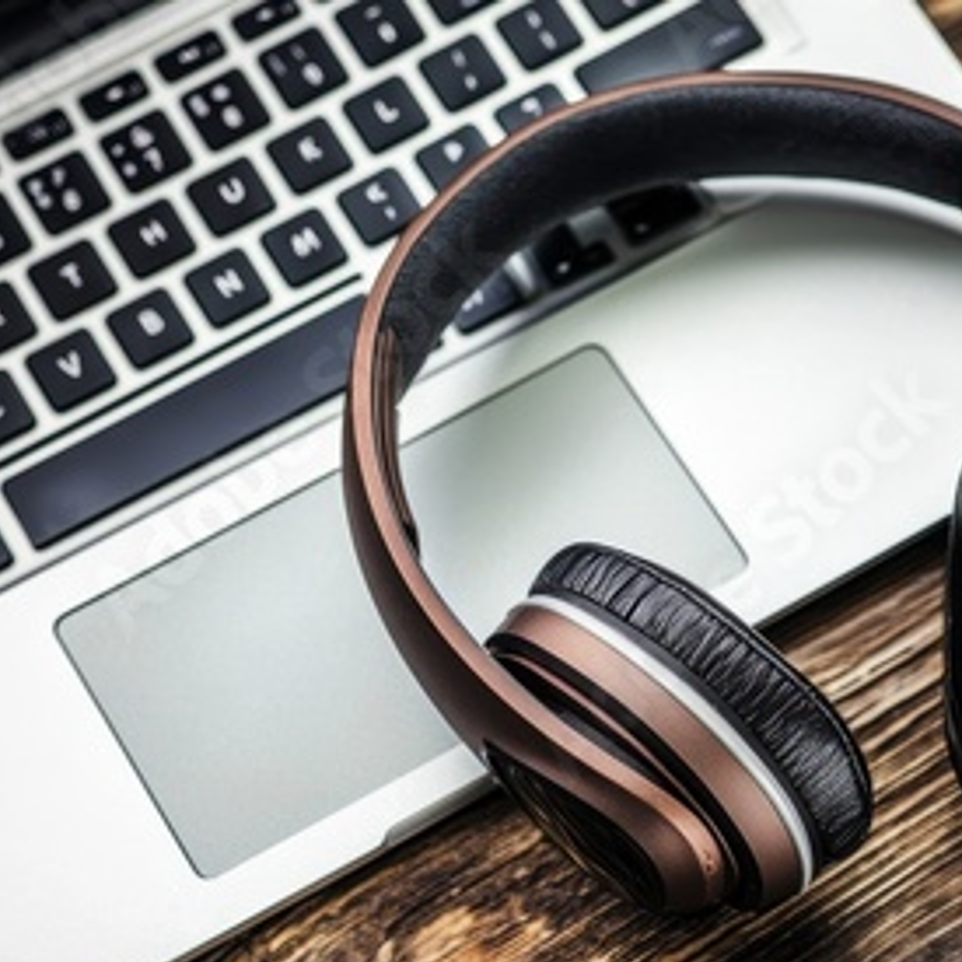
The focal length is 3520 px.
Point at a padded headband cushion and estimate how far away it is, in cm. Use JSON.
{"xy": [645, 162], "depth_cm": 71.3}
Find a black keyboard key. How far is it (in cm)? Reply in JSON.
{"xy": [187, 428], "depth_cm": 71.6}
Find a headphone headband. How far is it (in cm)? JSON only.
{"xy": [736, 152], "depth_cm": 71.8}
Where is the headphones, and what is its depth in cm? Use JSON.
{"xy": [687, 669], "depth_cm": 65.1}
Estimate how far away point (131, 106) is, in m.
0.736
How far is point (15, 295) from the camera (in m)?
0.719
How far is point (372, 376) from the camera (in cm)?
66.9
